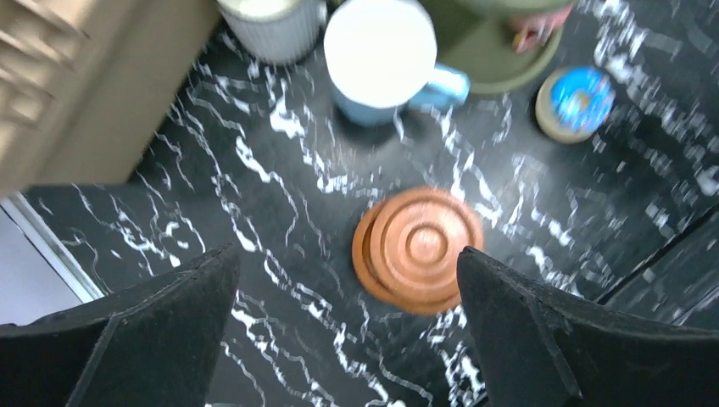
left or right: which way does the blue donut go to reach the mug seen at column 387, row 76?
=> Left
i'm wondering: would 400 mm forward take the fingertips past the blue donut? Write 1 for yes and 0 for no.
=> 1
